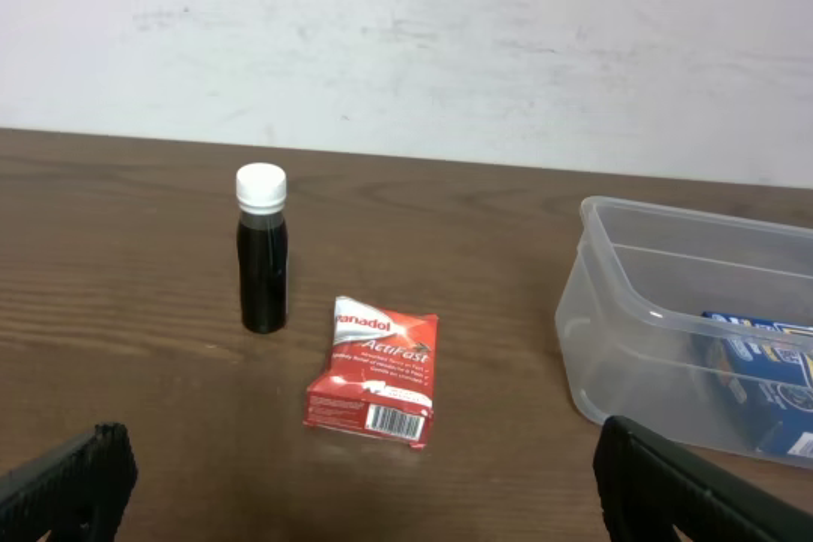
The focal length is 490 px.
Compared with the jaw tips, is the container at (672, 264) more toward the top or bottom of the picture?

Top

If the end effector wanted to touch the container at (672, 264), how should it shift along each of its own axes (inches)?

Right by 8.8 in, down by 2.8 in, forward by 9.3 in

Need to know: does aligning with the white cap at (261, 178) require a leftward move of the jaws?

Yes

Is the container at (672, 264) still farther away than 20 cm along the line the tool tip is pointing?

Yes

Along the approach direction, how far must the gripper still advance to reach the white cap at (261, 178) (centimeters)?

21.3 cm

